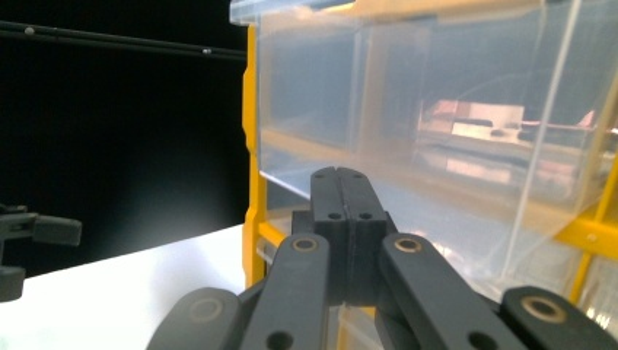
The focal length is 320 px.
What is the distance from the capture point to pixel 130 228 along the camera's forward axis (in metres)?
1.16

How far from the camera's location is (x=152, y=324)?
1.107 feet

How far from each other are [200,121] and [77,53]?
0.44m

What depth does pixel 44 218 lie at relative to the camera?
0.31 m

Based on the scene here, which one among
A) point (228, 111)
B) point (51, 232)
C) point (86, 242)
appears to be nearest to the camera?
point (51, 232)

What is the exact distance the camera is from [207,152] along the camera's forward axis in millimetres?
1310

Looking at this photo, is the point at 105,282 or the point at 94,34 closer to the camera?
the point at 105,282

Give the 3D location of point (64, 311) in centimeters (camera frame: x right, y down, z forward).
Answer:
(-27.0, 15.2, 34.8)

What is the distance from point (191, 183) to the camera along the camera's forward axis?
1.28 metres

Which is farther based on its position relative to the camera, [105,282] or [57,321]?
[105,282]

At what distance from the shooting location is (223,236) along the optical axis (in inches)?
21.26

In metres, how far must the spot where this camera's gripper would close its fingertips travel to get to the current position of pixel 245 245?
0.25

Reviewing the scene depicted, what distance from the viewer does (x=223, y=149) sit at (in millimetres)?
1351

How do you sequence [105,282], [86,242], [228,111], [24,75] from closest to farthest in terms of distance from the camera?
[105,282]
[24,75]
[86,242]
[228,111]

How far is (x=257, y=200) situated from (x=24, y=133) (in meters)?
1.01

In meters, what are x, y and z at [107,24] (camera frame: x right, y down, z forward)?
(-0.650, -0.486, 1.014)

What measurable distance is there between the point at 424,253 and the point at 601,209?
0.315 ft

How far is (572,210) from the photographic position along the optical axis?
0.12m

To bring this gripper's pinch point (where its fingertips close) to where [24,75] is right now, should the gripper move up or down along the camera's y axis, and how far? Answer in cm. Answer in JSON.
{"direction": "up", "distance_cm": 29.4}

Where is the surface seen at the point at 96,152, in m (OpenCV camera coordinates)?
(-0.710, -0.074, 1.056)

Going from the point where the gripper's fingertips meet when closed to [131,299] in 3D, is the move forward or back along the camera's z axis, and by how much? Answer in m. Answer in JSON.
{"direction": "forward", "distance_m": 0.261}

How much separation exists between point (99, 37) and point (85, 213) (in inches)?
22.92

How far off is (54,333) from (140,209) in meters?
0.93

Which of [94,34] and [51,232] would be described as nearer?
[51,232]

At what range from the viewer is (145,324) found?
1.105 ft

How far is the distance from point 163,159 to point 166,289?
2.986 feet

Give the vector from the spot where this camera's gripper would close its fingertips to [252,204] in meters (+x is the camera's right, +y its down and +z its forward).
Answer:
(-0.066, 0.025, 0.214)
